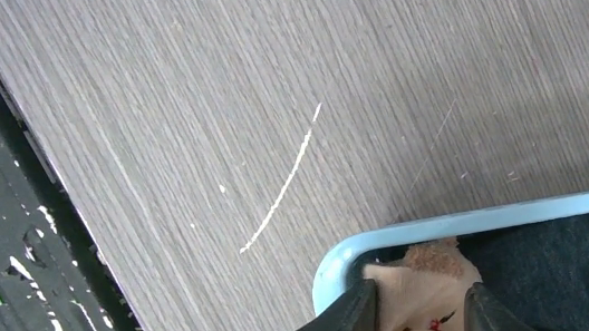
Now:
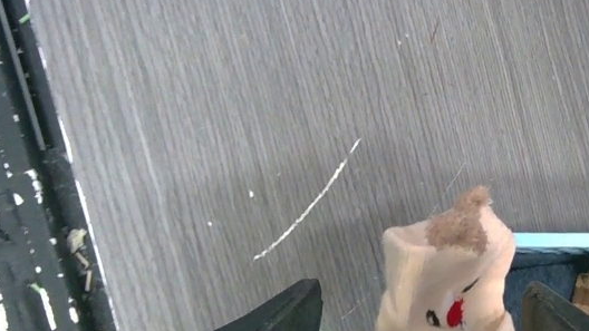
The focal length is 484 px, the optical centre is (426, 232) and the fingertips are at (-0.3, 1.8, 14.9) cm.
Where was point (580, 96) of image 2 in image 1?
out of view
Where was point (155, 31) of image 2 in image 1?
[96, 47]
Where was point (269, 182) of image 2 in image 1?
[236, 173]
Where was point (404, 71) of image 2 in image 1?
[357, 6]
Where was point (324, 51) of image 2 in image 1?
[260, 12]
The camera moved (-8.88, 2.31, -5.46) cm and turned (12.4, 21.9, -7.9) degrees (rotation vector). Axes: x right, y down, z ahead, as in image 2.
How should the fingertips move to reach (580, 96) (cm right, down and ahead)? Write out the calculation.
Same point in image 1: out of view, so can't triangulate
Depth ≈ 30.5 cm
Right of the camera = (x − centre x) × depth ÷ focal length = (580 − 426) × 30.5 ÷ 484 = 9.7 cm
Down from the camera = (y − centre y) × depth ÷ focal length = (96 − 232) × 30.5 ÷ 484 = -8.6 cm
Offset = (right, down, depth) − fingertips = (9.7, -8.6, 30.5) − (-0.3, 1.8, 14.9) = (10.0, -10.4, 15.6) cm
Between the fingers? no
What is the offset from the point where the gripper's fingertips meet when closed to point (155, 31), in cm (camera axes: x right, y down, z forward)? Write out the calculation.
Same point in image 1: (96, 47)
Lens distortion: small
Corrected for the turn = (96, 47) rotated by (-12.4, -21.9, 7.9) degrees = (-200, 36)
Shift in x = -200 − 155 = -355 px
Pixels from centre = -200 − 426 = -626 px
Depth = (focal length × move right − pixels from centre × move ahead) ÷ shift = (484 × (-8.88) − (-626) × (-5.46)) ÷ (-355) = (-4297.92 − 3417.96) ÷ (-355) = -7715.88 ÷ (-355) = 21.7 cm
Right of the camera ≈ -12.3 cm
Down from the camera ≈ -9.1 cm
Offset = (right, down, depth) − fingertips = (-12.3, -9.1, 21.7) − (-0.3, 1.8, 14.9) = (-12.0, -10.9, 6.8) cm
Between the fingers? no
